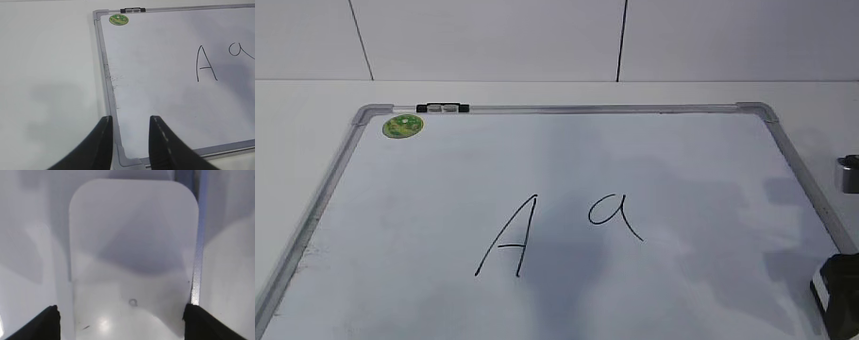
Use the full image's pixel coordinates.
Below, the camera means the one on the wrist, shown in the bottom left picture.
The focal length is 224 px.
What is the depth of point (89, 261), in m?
0.115
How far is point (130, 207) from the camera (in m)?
0.108
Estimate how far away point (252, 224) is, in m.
0.143
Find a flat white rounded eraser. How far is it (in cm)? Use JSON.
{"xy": [132, 285], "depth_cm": 11.8}
